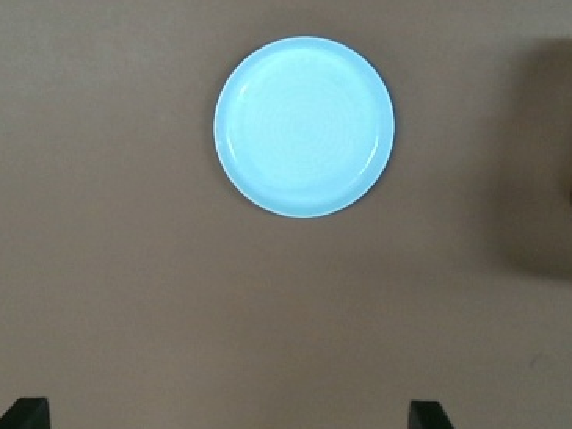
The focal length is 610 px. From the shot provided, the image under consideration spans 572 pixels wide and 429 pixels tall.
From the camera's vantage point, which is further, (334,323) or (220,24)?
(334,323)

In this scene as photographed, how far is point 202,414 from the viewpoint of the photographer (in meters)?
0.70

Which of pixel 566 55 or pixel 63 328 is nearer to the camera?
pixel 566 55

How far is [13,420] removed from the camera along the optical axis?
0.445 feet

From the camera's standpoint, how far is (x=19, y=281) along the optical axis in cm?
66.7

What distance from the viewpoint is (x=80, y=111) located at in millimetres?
635

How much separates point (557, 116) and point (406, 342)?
29.4cm

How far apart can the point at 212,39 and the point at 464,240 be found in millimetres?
346

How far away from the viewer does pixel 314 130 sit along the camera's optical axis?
63.8 cm

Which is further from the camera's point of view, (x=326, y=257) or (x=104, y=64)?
(x=326, y=257)

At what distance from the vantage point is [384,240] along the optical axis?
0.67 metres

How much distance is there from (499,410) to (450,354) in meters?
0.09

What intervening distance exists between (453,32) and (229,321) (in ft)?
1.29

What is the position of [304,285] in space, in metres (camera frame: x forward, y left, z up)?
(0.677, -0.020, -0.079)

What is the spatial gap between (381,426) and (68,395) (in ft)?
1.20

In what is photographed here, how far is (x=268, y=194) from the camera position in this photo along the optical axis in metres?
0.65

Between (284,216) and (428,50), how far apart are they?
0.757ft

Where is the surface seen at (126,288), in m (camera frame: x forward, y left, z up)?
(0.672, 0.178, -0.083)

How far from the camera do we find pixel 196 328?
68.3 cm

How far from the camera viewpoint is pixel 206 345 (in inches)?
27.03

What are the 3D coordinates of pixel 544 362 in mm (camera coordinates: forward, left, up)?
(700, -294, -168)
